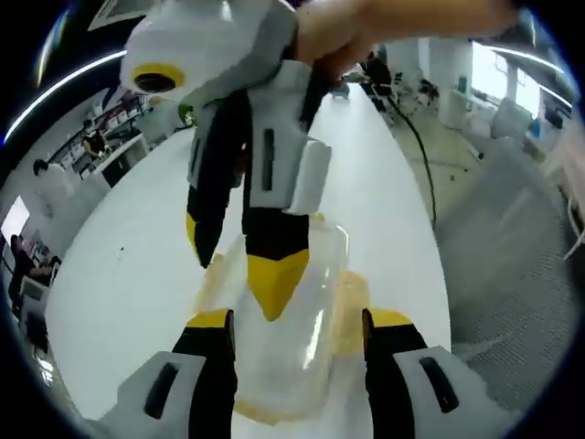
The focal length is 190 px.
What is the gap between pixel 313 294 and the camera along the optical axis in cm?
20.4

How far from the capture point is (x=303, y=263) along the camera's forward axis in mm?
96

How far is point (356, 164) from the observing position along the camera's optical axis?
0.38 meters

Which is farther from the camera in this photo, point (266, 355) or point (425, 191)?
point (425, 191)

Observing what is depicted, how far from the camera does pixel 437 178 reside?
1.60 m

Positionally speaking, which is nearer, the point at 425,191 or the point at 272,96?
the point at 272,96

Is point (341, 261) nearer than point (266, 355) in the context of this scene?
No

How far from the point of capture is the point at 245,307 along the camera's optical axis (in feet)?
0.66

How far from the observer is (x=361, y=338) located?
0.16m

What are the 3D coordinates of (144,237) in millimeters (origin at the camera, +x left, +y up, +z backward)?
(324, -37, -314)

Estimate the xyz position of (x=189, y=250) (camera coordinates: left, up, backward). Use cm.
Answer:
(17.4, -4.8, -27.3)

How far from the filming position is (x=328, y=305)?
0.19 metres

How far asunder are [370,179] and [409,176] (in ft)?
0.28

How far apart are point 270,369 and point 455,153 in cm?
301.4

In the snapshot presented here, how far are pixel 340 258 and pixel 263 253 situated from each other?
6.47 inches

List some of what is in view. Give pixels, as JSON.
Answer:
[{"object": "white table", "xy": [128, 283]}]

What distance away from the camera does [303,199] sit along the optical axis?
0.249ft

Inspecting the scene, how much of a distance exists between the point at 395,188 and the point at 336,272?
192 mm
